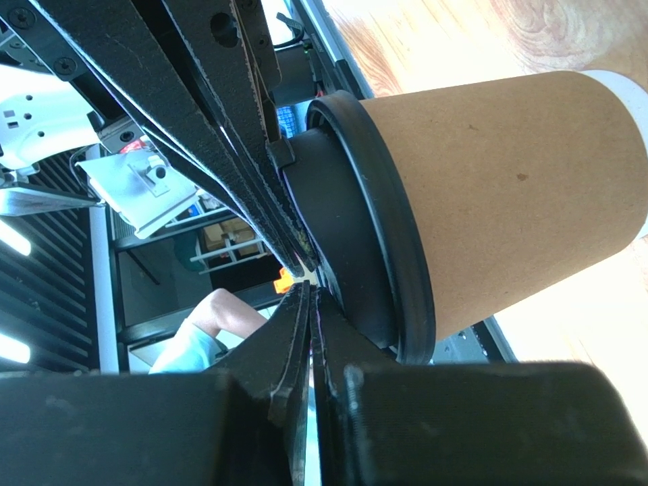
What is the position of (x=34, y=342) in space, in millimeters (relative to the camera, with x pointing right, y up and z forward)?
(-2114, -727, 3114)

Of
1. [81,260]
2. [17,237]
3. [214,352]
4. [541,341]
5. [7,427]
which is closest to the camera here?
[7,427]

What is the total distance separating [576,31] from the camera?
14.5cm

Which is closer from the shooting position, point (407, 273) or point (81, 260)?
point (407, 273)

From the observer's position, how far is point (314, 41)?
0.481 meters

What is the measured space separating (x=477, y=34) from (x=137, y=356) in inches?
186.68

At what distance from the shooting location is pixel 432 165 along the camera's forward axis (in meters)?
0.109

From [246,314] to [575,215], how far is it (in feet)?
4.213

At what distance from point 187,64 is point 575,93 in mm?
113

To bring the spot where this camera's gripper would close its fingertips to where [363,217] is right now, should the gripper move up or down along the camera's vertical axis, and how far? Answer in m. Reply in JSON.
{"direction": "up", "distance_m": 0.023}

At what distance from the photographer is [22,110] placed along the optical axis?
1.215 feet

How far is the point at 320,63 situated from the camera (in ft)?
1.558

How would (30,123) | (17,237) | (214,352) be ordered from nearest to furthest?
1. (30,123)
2. (214,352)
3. (17,237)

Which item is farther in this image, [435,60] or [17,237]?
[17,237]

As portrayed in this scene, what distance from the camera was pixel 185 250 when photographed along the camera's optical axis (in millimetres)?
5231

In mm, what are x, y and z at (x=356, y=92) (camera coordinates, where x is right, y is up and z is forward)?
(31, 144, 416)

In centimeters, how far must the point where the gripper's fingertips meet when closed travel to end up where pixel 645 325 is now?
11.7

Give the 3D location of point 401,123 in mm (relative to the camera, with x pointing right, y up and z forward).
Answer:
(20, 31, 114)

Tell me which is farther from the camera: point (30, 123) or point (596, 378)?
point (30, 123)

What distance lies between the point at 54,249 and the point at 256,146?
14.632 feet

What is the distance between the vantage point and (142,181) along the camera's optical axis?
1029 millimetres

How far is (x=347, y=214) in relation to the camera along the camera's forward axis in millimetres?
110

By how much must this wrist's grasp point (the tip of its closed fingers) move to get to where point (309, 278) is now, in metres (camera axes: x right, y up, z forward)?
(-0.002, 0.004, 0.005)

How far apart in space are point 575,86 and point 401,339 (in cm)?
9.2

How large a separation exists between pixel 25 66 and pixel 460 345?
35.2 centimetres

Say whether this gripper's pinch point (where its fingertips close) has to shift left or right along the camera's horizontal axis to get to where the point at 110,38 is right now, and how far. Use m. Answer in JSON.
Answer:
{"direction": "left", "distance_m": 0.053}

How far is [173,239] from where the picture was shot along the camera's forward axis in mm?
5185
